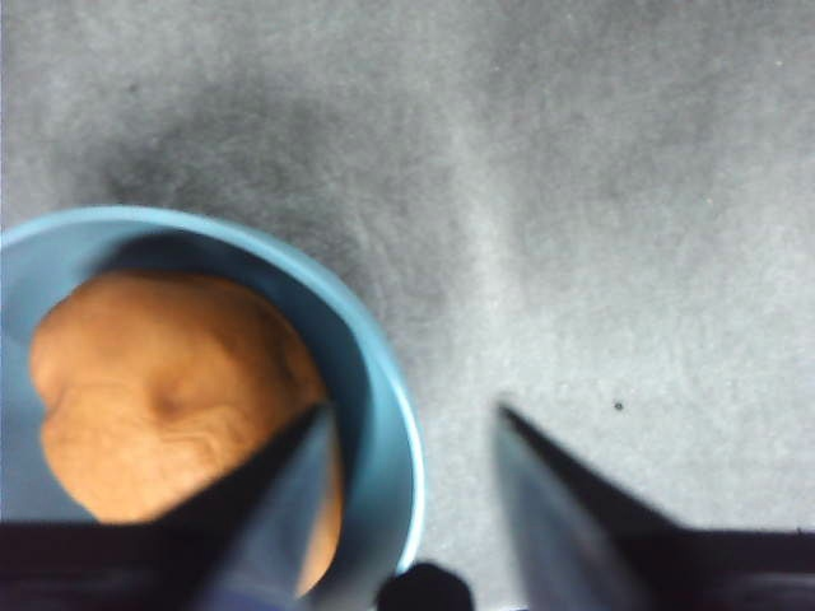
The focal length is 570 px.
Estimate how much forward motion is left before the fingertips draw level with the blue bowl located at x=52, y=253. (in cm) Around 1.0 cm to go.
What's the lateral misalignment of the blue bowl relative to the jaws (cm)? Should be 8.2 cm to the left.
